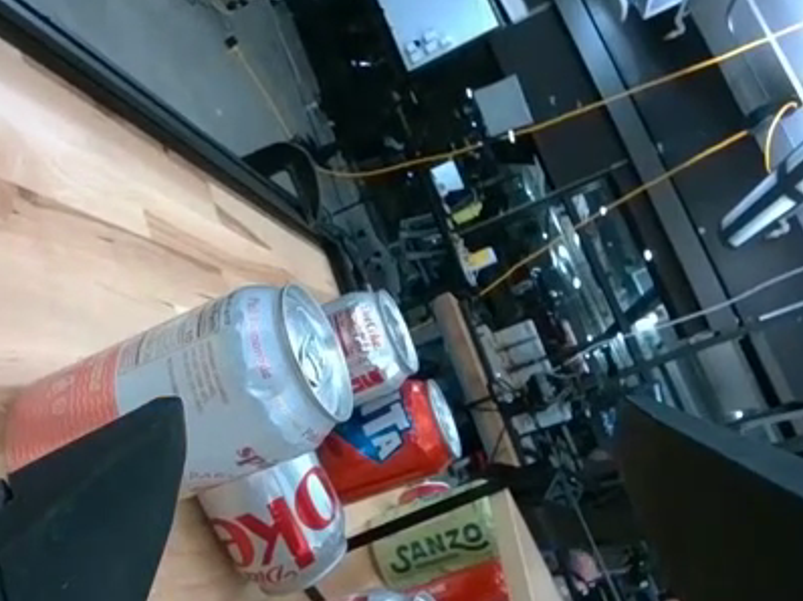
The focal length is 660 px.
* **lateral gap from the jaws to the silver-topped can at [275, 511] (centimetres):** left: 4.4
* **Vertical direction from the tool axis to the silver-topped can at [275, 511] in wrist view:** down
* **the silver-topped can at [275, 511] depth from viewpoint (centimetres):** 32.8
* **axial distance tip to the silver can at [368, 323] (centimetres):** 25.1
